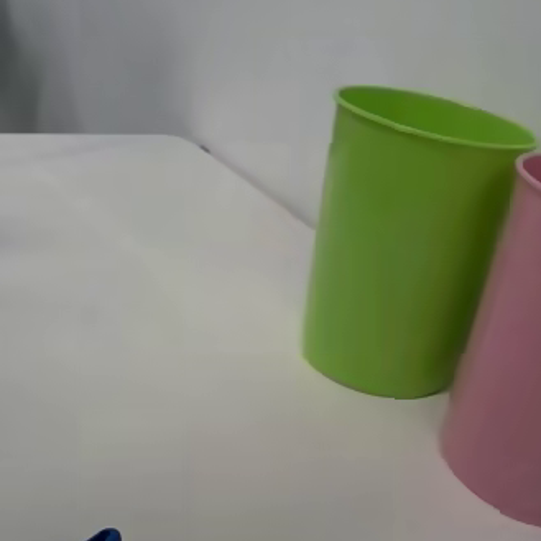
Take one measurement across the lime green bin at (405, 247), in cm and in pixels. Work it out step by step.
Physical span ~ 26.6 cm
Edge pixels: (353, 388), (441, 98)
Span in the image = sqrt((441 - 353)**2 + (388 - 98)**2) = 303 px
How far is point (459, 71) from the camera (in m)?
0.60
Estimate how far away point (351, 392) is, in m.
0.55
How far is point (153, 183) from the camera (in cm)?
86.3
